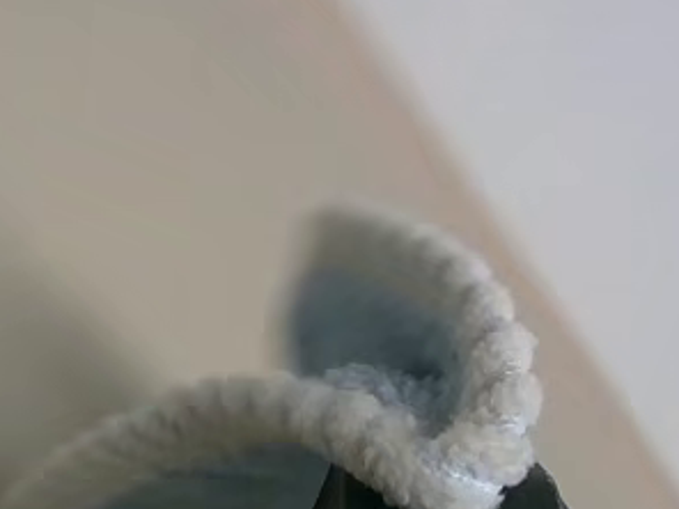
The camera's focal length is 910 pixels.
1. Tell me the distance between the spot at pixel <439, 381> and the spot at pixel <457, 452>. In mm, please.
14 mm
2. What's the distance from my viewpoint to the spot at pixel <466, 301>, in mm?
83 mm
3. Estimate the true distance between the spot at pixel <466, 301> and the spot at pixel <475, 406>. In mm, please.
13 mm
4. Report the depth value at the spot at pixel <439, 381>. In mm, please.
82 mm
